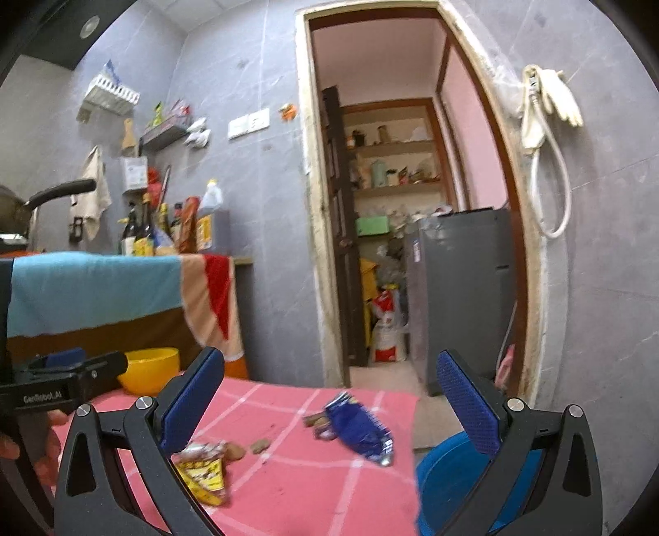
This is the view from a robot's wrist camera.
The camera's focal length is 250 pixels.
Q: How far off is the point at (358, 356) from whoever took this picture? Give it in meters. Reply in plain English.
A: Estimated at 1.579 m.
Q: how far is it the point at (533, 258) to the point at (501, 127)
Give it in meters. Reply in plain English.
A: Estimated: 0.470 m.
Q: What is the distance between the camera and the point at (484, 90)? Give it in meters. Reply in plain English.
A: Around 0.621 m.
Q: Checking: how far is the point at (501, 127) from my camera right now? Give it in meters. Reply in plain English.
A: 0.616 m, roughly.
